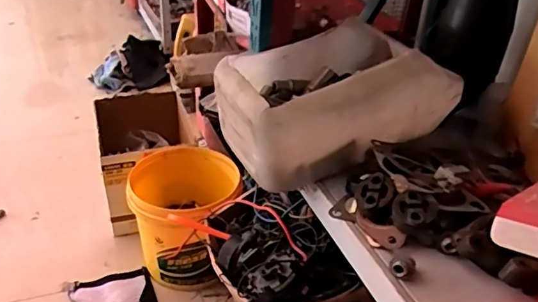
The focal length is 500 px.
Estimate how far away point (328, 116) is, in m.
0.736
